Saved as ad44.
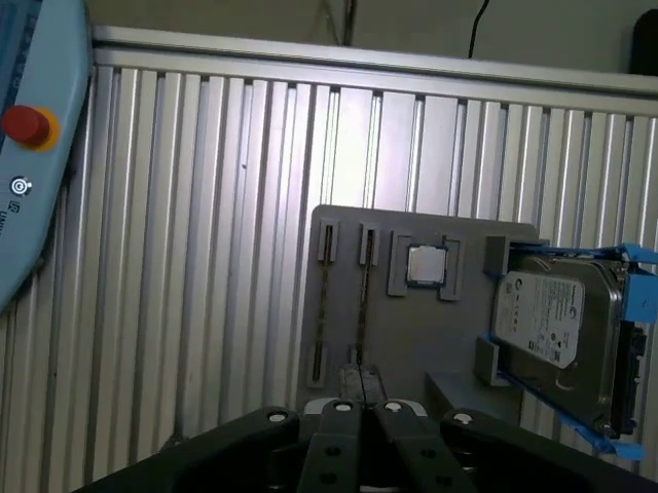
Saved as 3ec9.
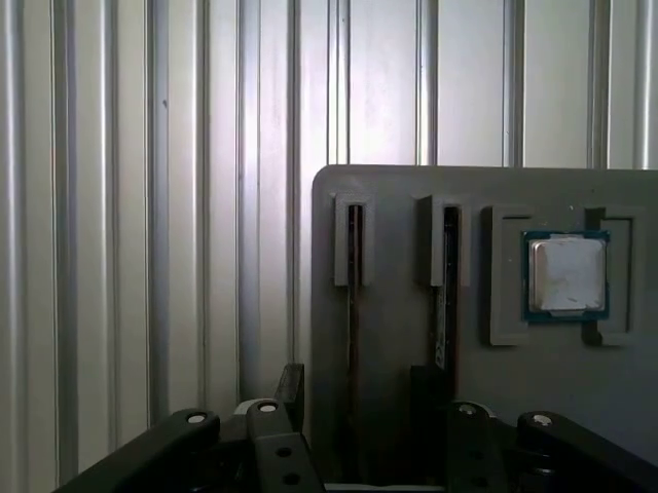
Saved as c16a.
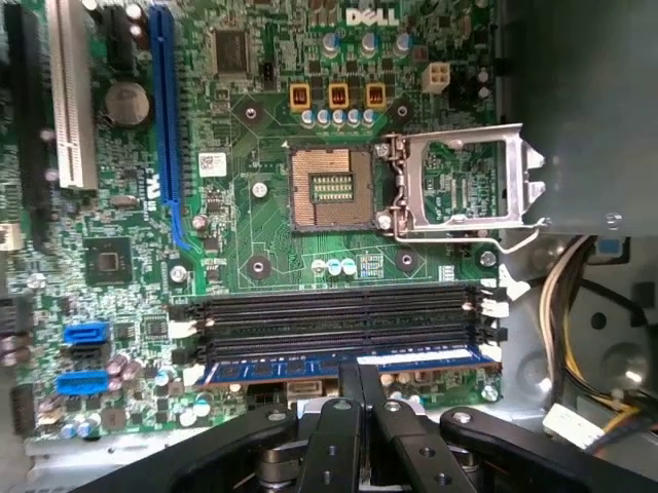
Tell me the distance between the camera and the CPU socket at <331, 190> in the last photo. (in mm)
~201 millimeters
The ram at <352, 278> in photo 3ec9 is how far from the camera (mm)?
~154 millimeters
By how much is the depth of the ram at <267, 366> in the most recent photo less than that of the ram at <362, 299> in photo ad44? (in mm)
173 millimeters
